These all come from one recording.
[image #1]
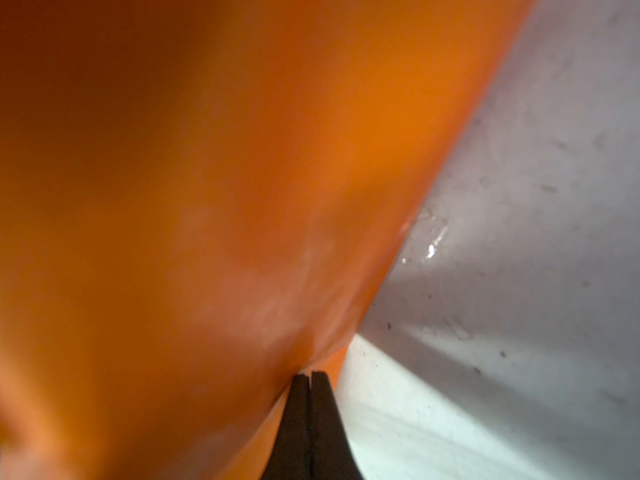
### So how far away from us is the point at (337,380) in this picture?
It's about 5.2 inches away.

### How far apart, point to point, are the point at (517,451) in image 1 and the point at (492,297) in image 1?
Just about 1.8 inches.

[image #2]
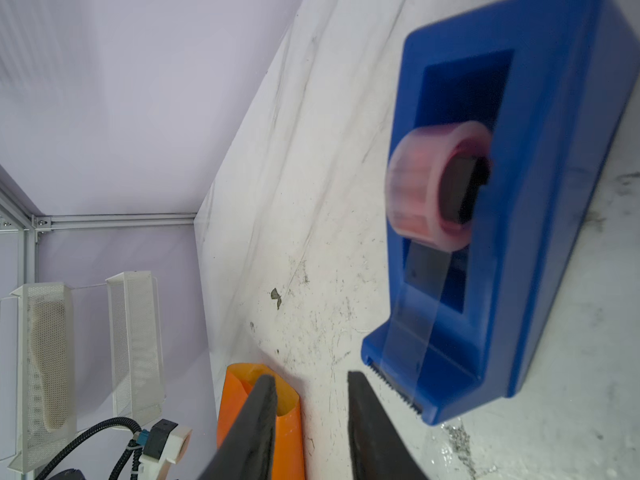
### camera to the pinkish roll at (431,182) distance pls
Estimated at 3.6 inches.

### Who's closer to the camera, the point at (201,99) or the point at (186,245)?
The point at (201,99) is in front.

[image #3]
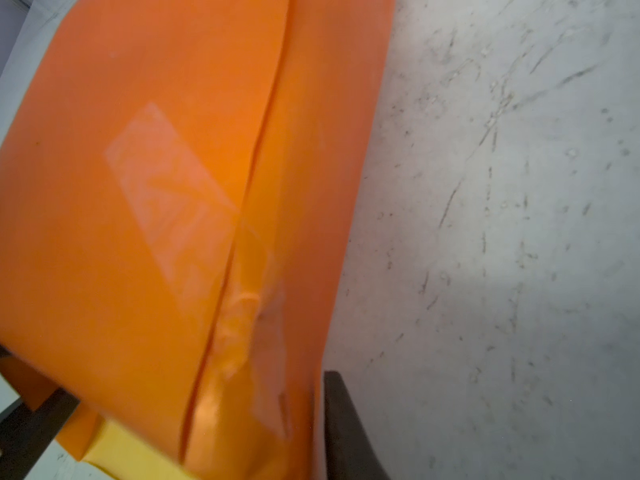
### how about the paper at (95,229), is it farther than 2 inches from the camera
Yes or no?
yes

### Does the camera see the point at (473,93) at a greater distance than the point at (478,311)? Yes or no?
yes

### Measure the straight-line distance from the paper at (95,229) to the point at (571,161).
Approximately 6.6 inches.

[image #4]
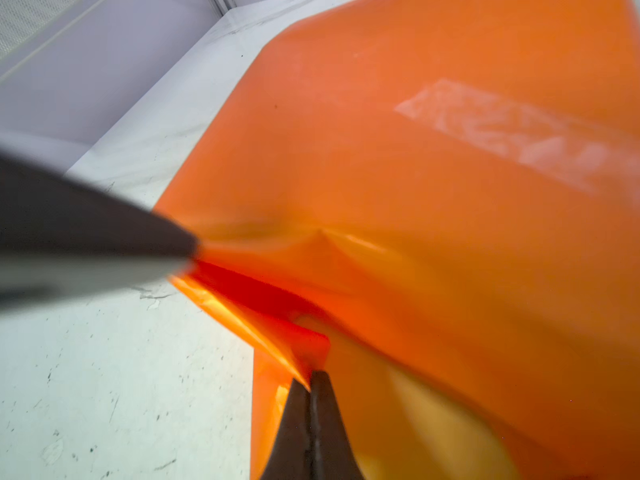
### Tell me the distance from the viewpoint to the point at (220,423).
The camera is 5.3 inches from the point at (220,423).

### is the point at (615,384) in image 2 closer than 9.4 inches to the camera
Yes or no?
yes

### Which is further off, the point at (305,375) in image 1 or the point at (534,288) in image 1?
That would be the point at (305,375) in image 1.

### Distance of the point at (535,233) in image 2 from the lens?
That's 3.8 inches.

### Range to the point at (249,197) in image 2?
17.1 inches or so.

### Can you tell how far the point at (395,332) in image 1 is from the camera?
3.9 inches.

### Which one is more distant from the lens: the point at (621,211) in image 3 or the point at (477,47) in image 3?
It's the point at (477,47) in image 3.

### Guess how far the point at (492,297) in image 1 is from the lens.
Maybe 2.9 inches.

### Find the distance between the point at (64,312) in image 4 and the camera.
Maybe 9.0 inches.

